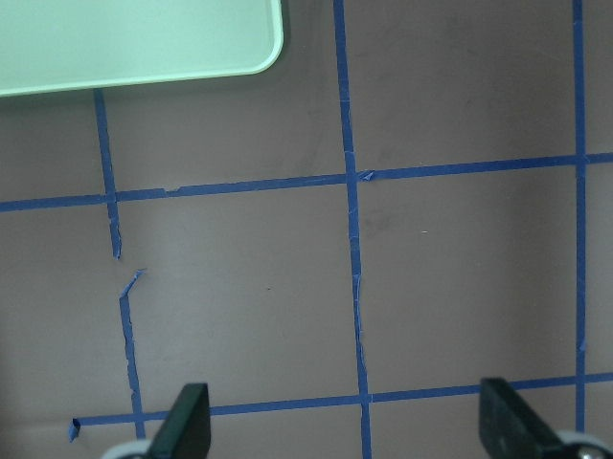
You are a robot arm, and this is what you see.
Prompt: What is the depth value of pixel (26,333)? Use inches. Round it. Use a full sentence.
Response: From the lens, pixel (26,333) is about 18 inches away.

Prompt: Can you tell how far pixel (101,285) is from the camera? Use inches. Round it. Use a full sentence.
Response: From where the picture was taken, pixel (101,285) is about 18 inches away.

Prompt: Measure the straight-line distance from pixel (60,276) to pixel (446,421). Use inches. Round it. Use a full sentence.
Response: Measured point to point, pixel (60,276) and pixel (446,421) are 17 inches apart.

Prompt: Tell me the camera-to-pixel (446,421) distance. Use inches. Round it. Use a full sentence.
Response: From the viewpoint of this photo, pixel (446,421) is 19 inches away.

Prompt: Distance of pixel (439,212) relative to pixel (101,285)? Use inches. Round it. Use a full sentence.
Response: The vector from pixel (101,285) to pixel (439,212) has a length of 14 inches.

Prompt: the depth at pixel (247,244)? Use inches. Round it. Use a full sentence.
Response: From where the picture was taken, pixel (247,244) is about 18 inches away.

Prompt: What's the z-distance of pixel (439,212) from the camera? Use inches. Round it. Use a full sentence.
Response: Relative to the camera, pixel (439,212) sits at a depth of 18 inches.

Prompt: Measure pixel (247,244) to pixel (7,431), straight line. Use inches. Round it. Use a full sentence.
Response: Between pixel (247,244) and pixel (7,431), the distance is 13 inches.

